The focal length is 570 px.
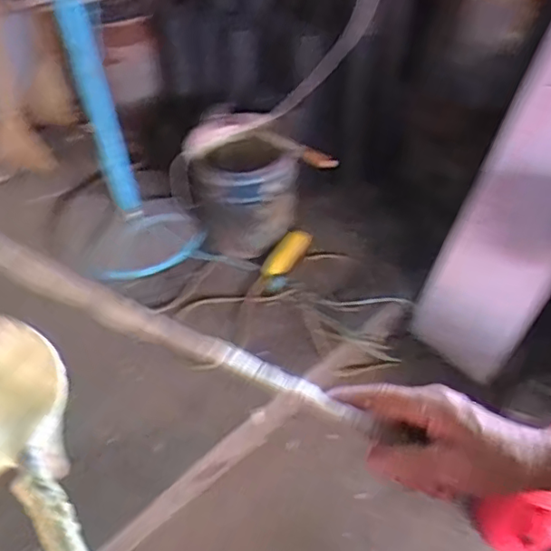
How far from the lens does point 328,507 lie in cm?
128.7

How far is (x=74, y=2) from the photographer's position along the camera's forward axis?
1320mm

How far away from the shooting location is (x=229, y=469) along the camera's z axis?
1304 millimetres

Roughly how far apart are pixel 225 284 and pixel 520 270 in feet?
2.773

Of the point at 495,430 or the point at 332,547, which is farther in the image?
the point at 332,547

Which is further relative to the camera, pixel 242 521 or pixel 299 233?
pixel 299 233

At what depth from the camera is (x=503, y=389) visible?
155.4 centimetres

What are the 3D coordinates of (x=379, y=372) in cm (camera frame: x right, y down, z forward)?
(28.1, 26.1, 155.5)

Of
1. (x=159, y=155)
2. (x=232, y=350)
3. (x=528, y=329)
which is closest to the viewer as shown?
(x=232, y=350)

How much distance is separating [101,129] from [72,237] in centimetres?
65.5

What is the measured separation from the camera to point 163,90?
1746mm

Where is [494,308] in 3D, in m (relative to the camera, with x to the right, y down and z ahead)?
(0.566, 0.085, 1.480)

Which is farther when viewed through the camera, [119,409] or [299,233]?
[299,233]

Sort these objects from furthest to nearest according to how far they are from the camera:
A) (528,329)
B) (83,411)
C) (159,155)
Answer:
(159,155) > (528,329) > (83,411)

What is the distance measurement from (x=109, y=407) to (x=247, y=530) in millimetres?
410

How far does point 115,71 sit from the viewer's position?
5.601ft

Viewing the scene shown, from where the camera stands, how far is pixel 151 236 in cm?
175.8

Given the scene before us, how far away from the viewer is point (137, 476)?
50.21 inches

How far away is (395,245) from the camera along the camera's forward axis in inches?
64.69

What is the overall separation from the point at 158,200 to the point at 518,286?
3.329 ft

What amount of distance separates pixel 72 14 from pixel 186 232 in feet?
2.117

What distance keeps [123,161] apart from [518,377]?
1.252 meters

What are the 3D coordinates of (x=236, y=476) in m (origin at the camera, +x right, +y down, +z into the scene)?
(-0.087, 0.453, 1.303)
